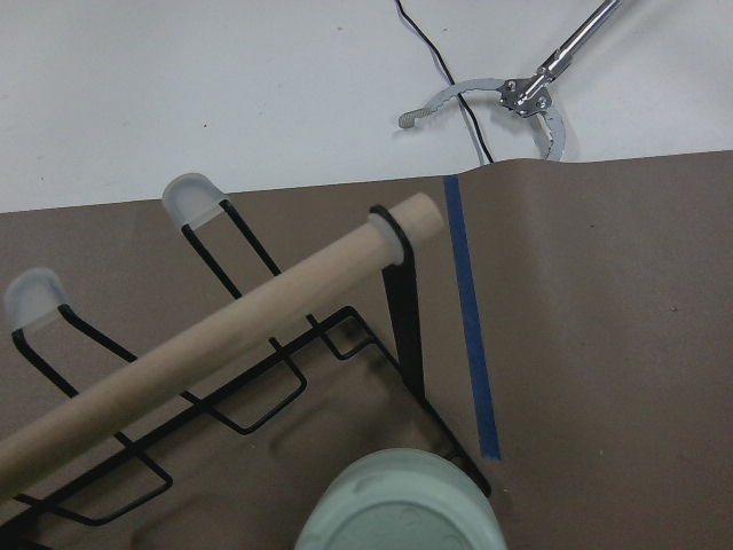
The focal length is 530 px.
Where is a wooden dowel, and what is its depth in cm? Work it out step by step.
Pixel: (151, 380)
Edge pixels: (174, 337), (200, 379)
Size in pixels = √((200 − 174)² + (379 − 337)²) = 49 px
True size ≈ 1.3 cm
Depth = focal length × true size ÷ size in pixels = 530 × 1.3 ÷ 49 = 14.1 cm
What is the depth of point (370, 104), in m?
0.574
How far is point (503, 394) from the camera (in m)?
0.306
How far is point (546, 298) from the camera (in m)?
0.332
